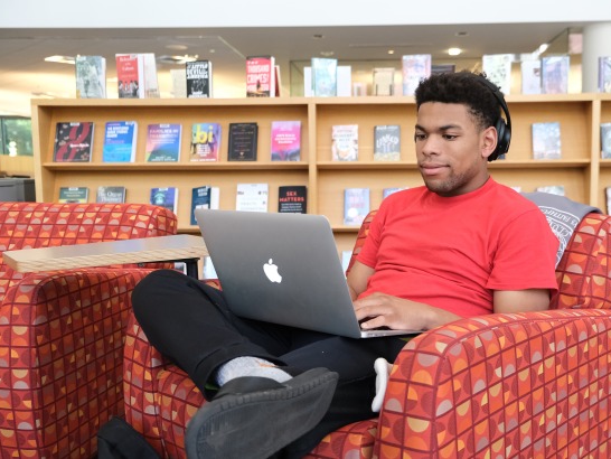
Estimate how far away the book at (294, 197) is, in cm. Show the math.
Opposite edges: (278, 199), (307, 199)
Real size ≈ 17.6 cm
Size in pixels = 307 − 278 = 29 px
Focal length ≈ 680 px
Depth = focal length × real size / size in pixels = 680 × 17.6 / 29 = 412.7 cm
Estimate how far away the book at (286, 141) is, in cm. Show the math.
Opposite edges: (285, 120), (285, 161)
Real size ≈ 24.4 cm
Size in pixels = 161 − 120 = 41 px
Depth = focal length × real size / size in pixels = 680 × 24.4 / 41 = 404.7 cm
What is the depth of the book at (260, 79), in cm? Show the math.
Opposite edges: (260, 56), (260, 97)
Real size ≈ 24.3 cm
Size in pixels = 97 − 56 = 41 px
Depth = focal length × real size / size in pixels = 680 × 24.3 / 41 = 403.0 cm
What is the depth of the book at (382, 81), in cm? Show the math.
Opposite edges: (384, 67), (384, 96)
Real size ≈ 17.1 cm
Size in pixels = 96 − 67 = 29 px
Depth = focal length × real size / size in pixels = 680 × 17.1 / 29 = 401.0 cm
